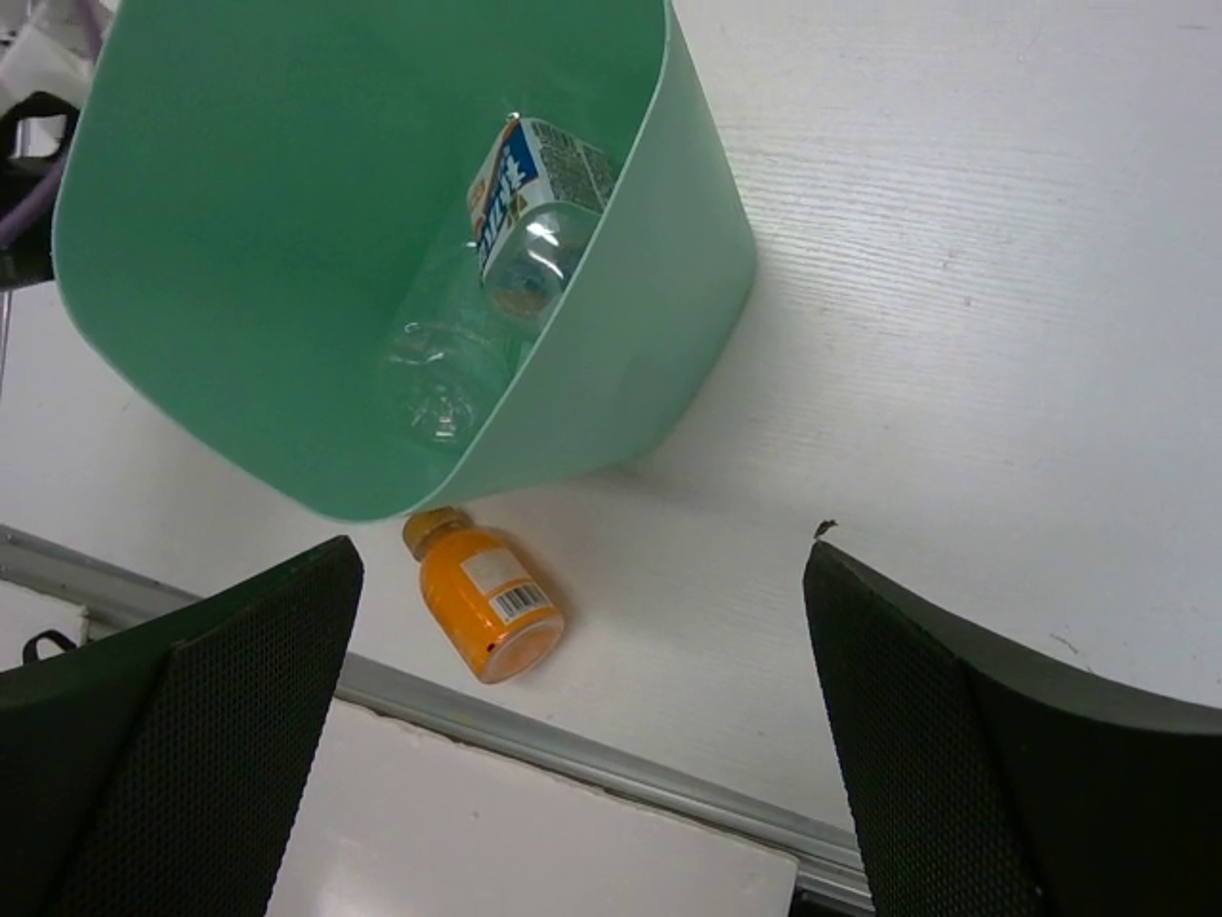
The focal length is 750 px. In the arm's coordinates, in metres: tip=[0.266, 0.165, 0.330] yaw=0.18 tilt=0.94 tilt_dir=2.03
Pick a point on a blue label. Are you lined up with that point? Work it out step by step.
Blue label: pixel (516, 167)
Going straight down, the gripper lands at: (784, 498)
Error right in the image ≈ -0.097 m
Error up in the image ≈ 0.149 m
Image right, in the arm's axes = (cos(yaw), sin(yaw)) = (cos(0.18), sin(0.18)) = (0.984, 0.179)
Image up, in the arm's axes = (-sin(yaw), cos(yaw)) = (-0.179, 0.984)
Move = error right × image right + error up × image up = -0.097 × (0.984, 0.179) + 0.149 × (-0.179, 0.984) = (-0.122, 0.129) m
Goal = tip + move = (0.266, 0.165) + (-0.122, 0.129) = (0.144, 0.294) m
Distance to move = √((-0.122)² + 0.129²) = 0.178 m
Lined up (within 0.02 m)? 0.178 ≥ 0.02, so no
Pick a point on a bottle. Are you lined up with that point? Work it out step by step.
Bottle: pixel (489, 606)
Going straight down, the gripper lands at: (784, 498)
Error right in the image ≈ -0.159 m
Error up in the image ≈ -0.065 m
Image right, in the arm's axes = (cos(yaw), sin(yaw)) = (cos(0.18), sin(0.18)) = (0.984, 0.179)
Image up, in the arm's axes = (-sin(yaw), cos(yaw)) = (-0.179, 0.984)
Move = error right × image right + error up × image up = -0.159 × (0.984, 0.179) + (-0.065) × (-0.179, 0.984) = (-0.145, -0.092) m
Goal = tip + move = (0.266, 0.165) + (-0.145, -0.092) = (0.121, 0.073) m
Distance to move = √((-0.145)² + (-0.092)²) = 0.172 m
Lined up (within 0.02 m)? 0.172 ≥ 0.02, so no
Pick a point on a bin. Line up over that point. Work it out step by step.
Bin: pixel (273, 163)
Going straight down, the gripper lands at: (784, 498)
Error right in the image ≈ -0.207 m
Error up in the image ≈ 0.154 m
Image right, in the arm's axes = (cos(yaw), sin(yaw)) = (cos(0.18), sin(0.18)) = (0.984, 0.179)
Image up, in the arm's axes = (-sin(yaw), cos(yaw)) = (-0.179, 0.984)
Move = error right × image right + error up × image up = -0.207 × (0.984, 0.179) + 0.154 × (-0.179, 0.984) = (-0.231, 0.114) m
Goal = tip + move = (0.266, 0.165) + (-0.231, 0.114) = (0.035, 0.279) m
Distance to move = √((-0.231)² + 0.114²) = 0.258 m
Lined up already (within 0.02 m)? 0.258 ≥ 0.02, so no
